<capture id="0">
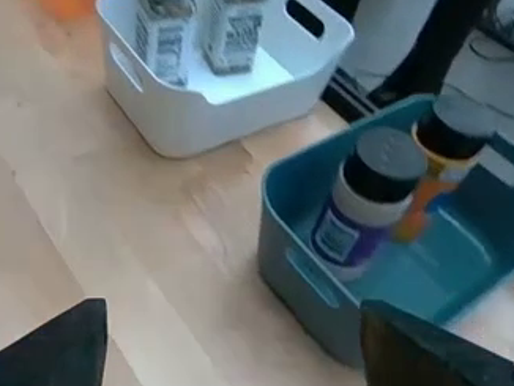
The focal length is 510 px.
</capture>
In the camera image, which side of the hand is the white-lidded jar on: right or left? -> Left
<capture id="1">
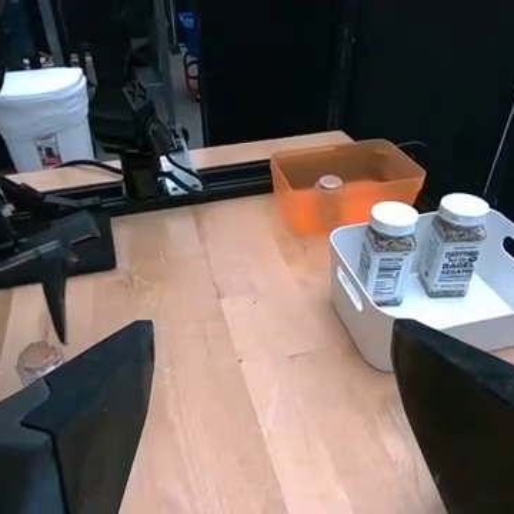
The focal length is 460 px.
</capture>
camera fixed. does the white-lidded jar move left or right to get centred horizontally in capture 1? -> Left
